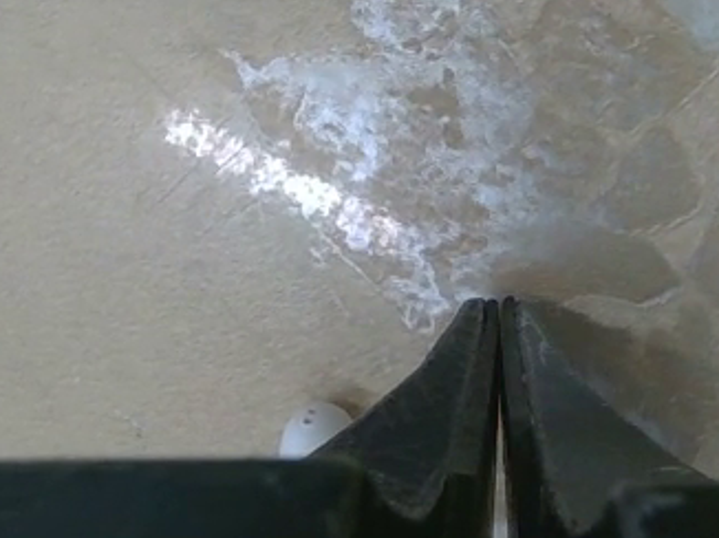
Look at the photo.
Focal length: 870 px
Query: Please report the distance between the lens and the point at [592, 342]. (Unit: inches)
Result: 5.9 inches
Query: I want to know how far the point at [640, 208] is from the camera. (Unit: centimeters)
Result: 14.1 centimeters
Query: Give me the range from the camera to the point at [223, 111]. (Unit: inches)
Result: 6.4 inches
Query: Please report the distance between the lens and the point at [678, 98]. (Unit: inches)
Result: 5.3 inches
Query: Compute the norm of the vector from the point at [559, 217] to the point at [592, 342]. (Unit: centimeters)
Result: 2.3 centimeters
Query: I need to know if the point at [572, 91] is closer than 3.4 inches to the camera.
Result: No
